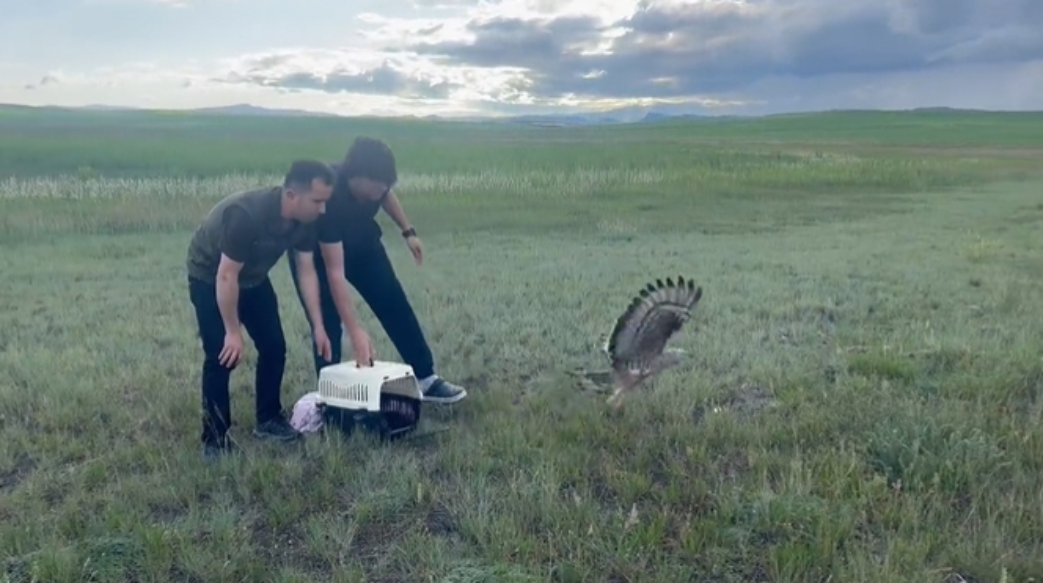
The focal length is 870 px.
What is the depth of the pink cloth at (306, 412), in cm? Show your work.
Edges: (308, 392), (308, 433)
Actual size ~ 21.6 cm
Apparent size = 433 - 392 = 41 px
Distance = focal length * actual size / apparent size = 870 * 21.6 / 41 = 458.3 cm
